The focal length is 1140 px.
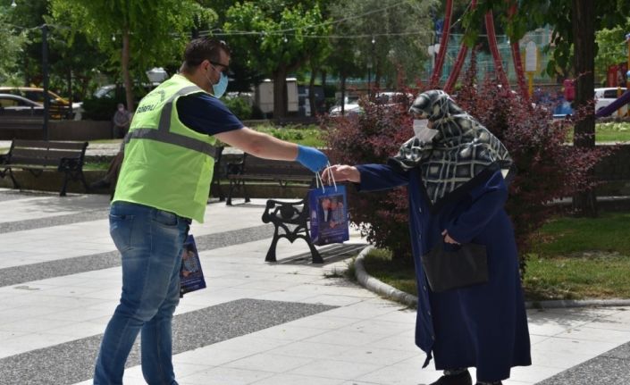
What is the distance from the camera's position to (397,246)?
10.5 meters

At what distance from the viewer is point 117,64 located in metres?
27.4

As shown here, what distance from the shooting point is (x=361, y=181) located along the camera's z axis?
5910mm

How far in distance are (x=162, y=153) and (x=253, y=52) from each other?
1608 inches

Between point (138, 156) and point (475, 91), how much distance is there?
4.30 m

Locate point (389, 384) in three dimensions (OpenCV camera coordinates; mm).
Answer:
(416, 1078, 6398)

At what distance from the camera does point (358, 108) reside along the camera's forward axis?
1111 centimetres

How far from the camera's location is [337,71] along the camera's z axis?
56938 mm

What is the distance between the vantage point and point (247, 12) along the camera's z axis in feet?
151

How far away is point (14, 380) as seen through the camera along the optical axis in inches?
263

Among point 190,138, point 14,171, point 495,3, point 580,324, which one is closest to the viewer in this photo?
point 190,138

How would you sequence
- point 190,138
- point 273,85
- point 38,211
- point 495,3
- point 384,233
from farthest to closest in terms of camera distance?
point 273,85, point 38,211, point 495,3, point 384,233, point 190,138

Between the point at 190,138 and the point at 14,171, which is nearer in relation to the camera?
the point at 190,138

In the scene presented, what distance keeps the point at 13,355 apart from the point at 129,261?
2.24 meters

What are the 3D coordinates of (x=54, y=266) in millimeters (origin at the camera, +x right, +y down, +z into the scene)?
(-2573, 731, 11242)

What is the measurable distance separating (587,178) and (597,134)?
40.5 feet

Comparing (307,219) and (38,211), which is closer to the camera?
(307,219)

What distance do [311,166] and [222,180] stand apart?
42.8ft

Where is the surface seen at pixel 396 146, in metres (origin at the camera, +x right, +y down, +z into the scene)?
(0.68, -0.39, 9.57)

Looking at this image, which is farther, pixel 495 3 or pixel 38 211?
pixel 38 211

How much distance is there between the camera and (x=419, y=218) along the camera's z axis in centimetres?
586

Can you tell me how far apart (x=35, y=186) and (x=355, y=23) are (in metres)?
34.1

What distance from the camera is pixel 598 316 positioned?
27.3 feet
